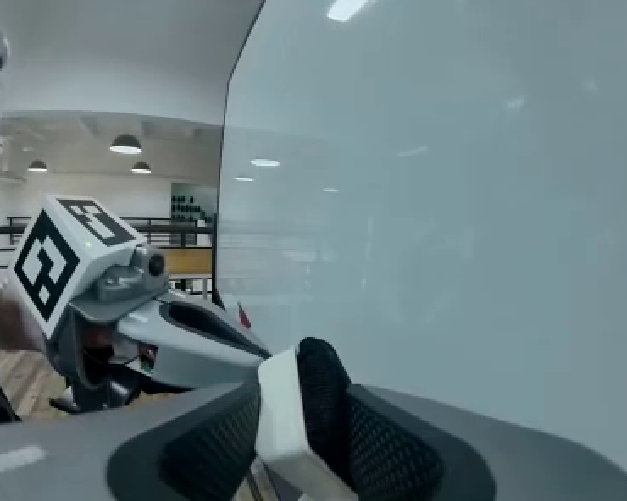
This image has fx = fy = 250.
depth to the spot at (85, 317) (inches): 4.9
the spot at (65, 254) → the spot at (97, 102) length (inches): 123.2
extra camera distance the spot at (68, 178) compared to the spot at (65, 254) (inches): 152.7
